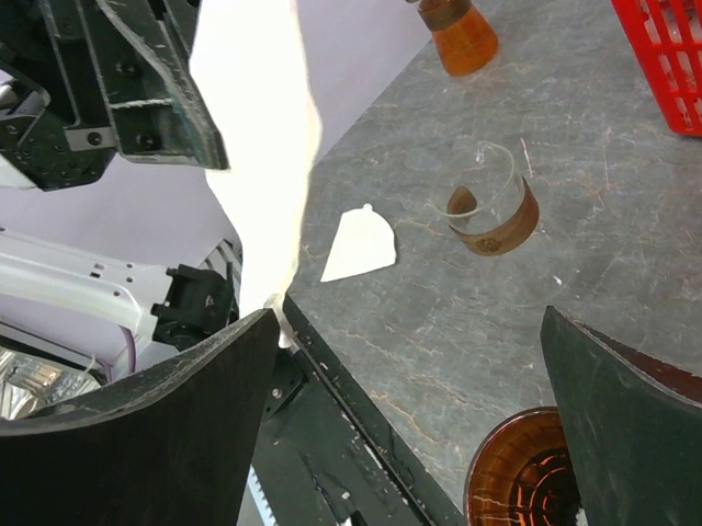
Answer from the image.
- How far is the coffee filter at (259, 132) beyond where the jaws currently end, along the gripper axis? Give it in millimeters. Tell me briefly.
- 41 mm.
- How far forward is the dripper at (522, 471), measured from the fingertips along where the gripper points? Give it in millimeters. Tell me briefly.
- Still 10 mm.
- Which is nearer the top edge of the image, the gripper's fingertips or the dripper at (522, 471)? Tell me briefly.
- The gripper's fingertips are closer to the top edge than the dripper at (522, 471).
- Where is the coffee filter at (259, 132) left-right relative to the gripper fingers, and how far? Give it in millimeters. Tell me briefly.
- Looks like 45 mm to the left.
